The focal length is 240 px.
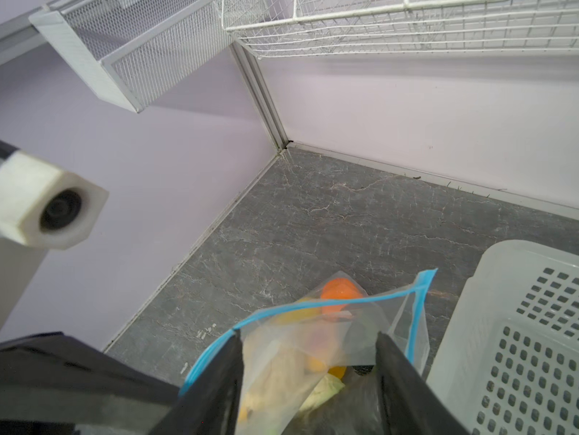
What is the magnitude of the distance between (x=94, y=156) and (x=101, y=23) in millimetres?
188

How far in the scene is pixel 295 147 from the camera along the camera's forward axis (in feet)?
2.116

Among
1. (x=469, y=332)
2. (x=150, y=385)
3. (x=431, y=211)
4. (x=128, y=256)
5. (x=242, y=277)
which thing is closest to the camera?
(x=150, y=385)

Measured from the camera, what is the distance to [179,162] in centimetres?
54.0

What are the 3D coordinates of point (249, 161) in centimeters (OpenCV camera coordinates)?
(-10.3, -14.4, 66.7)

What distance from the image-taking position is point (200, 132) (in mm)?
552

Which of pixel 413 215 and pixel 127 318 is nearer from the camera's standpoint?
pixel 413 215

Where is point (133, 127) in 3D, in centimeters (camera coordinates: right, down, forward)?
(-28.0, -15.3, 46.3)

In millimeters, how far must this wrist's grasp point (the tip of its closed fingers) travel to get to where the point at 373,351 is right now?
79

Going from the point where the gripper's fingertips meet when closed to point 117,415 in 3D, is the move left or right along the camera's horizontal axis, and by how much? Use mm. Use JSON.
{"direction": "left", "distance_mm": 68}

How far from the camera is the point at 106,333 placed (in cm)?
54.3

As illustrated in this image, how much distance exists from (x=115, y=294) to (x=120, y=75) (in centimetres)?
41.6

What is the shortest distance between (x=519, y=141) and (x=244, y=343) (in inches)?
17.33

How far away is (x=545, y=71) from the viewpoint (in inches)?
10.29

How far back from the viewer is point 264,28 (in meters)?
0.262

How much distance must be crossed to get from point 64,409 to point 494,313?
0.373 m

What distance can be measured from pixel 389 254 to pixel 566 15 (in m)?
0.306

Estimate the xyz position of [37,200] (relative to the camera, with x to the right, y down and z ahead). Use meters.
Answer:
(-0.095, -0.006, 0.101)

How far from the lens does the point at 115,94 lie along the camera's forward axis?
1.047ft

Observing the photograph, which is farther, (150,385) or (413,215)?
(413,215)

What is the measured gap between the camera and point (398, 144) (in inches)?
18.34

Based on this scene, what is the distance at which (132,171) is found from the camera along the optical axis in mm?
485

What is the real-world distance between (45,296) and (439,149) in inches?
28.50

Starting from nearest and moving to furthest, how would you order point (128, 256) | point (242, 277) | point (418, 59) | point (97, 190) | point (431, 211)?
point (97, 190)
point (418, 59)
point (431, 211)
point (242, 277)
point (128, 256)

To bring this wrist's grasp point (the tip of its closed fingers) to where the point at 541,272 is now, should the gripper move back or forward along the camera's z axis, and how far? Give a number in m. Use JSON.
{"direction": "forward", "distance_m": 0.132}

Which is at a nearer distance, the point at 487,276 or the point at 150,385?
the point at 150,385

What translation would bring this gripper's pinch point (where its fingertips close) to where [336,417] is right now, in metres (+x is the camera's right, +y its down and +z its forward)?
(0.051, 0.177, 0.202)
